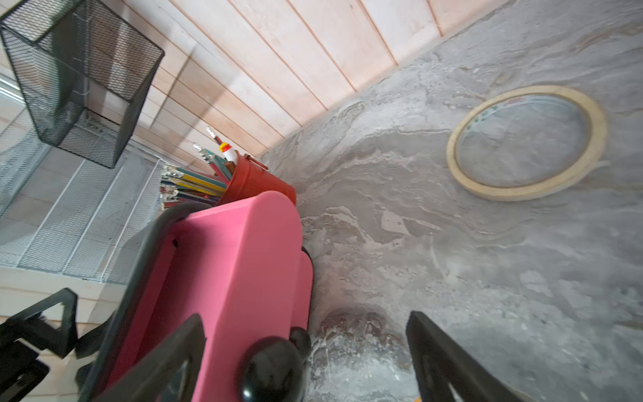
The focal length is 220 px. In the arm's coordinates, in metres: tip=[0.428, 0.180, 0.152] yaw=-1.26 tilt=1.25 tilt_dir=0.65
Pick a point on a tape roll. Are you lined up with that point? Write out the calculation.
Tape roll: at (572, 175)
Spot straight below the gripper: (437, 350)
Error right in the picture ≈ 0.118 m
Error up in the picture ≈ 0.083 m
Picture right, in the arm's axes = (cos(yaw), sin(yaw)) = (cos(-1.26), sin(-1.26)) = (0.306, -0.952)
Picture up, in the arm's axes = (-sin(yaw), cos(yaw)) = (0.952, 0.306)
Move = error right × picture right + error up × picture up = 0.118 × (0.306, -0.952) + 0.083 × (0.952, 0.306) = (0.115, -0.087) m
Target = tip + move = (0.428, 0.180) + (0.115, -0.087) = (0.543, 0.093) m
Length of the move = √(0.115² + (-0.087)²) = 0.144 m
Lined up (within 0.02 m)? 0.144 ≥ 0.02, so no
